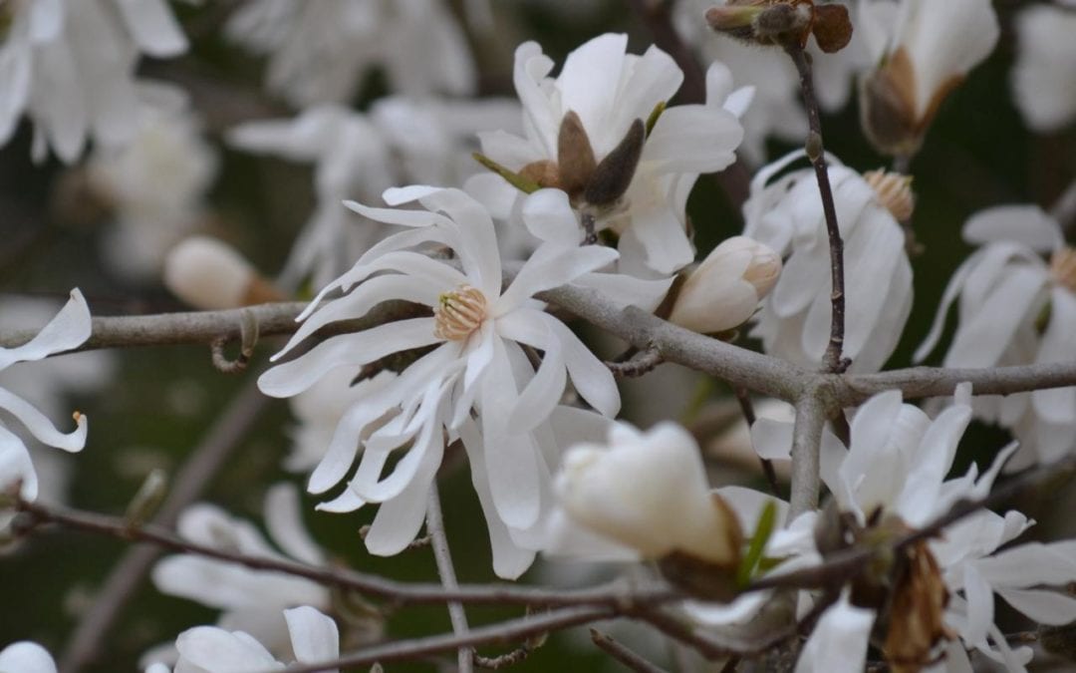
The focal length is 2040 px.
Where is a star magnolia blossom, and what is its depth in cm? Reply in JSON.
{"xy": [449, 367], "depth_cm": 51.8}
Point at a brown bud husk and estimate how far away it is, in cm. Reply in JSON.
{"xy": [617, 168], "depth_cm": 53.6}
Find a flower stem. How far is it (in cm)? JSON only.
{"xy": [826, 206], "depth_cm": 52.2}
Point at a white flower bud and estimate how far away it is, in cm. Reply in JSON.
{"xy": [649, 495], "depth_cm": 41.9}
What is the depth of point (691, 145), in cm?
54.4
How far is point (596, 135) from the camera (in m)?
0.55
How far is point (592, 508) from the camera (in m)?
0.42
